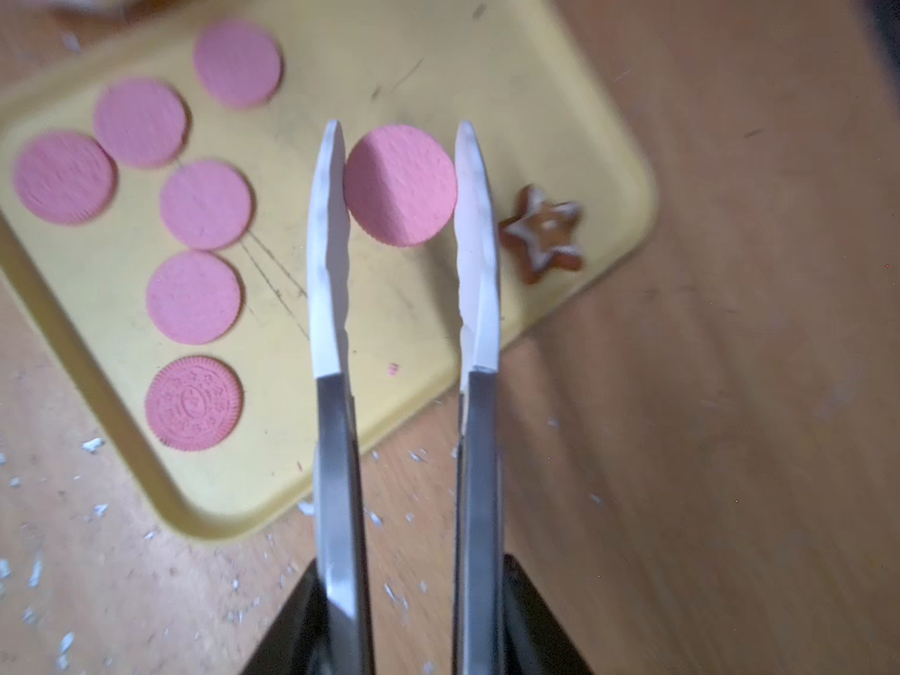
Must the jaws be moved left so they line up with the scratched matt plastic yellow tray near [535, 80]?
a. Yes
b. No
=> b.
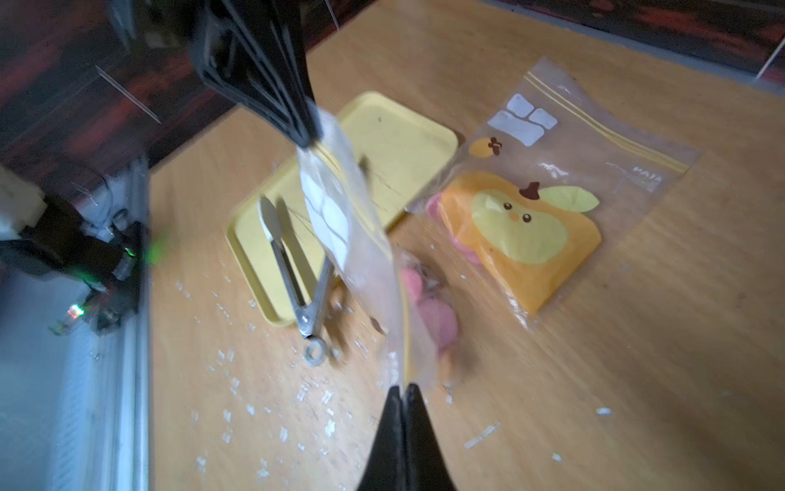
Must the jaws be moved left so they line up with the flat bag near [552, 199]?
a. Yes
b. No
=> b.
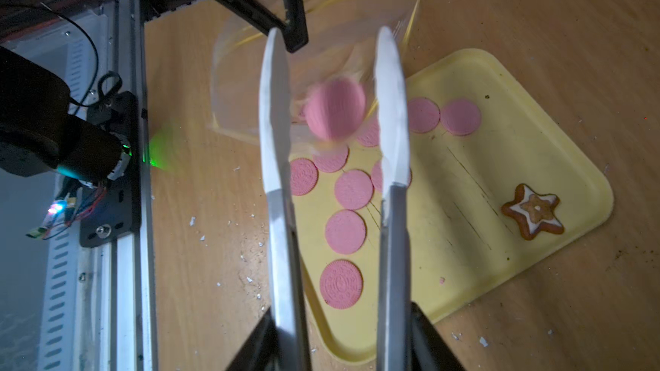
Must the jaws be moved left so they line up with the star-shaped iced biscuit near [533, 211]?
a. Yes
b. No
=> b.
